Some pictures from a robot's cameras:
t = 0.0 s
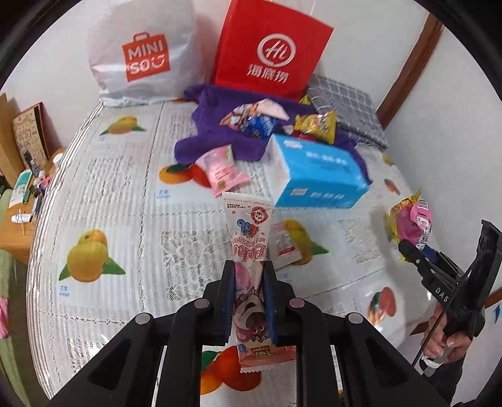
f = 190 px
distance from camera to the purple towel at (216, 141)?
24.7 cm.
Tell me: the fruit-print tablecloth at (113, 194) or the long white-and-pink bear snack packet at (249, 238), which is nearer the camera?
The long white-and-pink bear snack packet.
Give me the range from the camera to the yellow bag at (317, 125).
31.7 cm.
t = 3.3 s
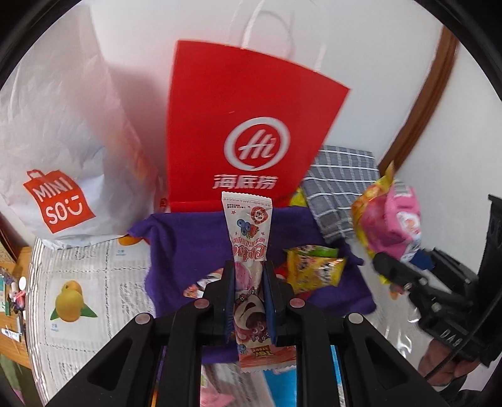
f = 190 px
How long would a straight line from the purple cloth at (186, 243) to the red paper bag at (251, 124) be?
19.4 cm.
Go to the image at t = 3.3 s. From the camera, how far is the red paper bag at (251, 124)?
20.4 cm.
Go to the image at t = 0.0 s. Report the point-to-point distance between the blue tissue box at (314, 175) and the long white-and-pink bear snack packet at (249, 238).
14.7 cm.
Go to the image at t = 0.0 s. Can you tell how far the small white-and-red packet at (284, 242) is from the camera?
21.9 cm.
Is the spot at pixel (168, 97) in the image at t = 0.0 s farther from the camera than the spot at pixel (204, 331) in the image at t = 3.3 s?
Yep.
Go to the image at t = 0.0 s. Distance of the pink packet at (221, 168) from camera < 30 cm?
Yep.
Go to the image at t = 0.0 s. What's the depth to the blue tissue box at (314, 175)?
22.5 cm.
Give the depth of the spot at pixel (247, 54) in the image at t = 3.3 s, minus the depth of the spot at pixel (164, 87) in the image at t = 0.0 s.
-16.3 cm.
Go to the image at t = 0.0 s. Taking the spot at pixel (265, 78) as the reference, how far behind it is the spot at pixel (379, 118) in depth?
23.9 cm.
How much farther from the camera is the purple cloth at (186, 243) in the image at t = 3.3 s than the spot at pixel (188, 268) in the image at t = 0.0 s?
10.1 cm.
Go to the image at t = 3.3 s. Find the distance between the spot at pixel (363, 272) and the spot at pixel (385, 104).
45.6 cm.
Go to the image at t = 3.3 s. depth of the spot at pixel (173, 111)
16.2 cm.
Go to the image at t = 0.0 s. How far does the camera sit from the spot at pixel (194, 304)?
7.6 cm.
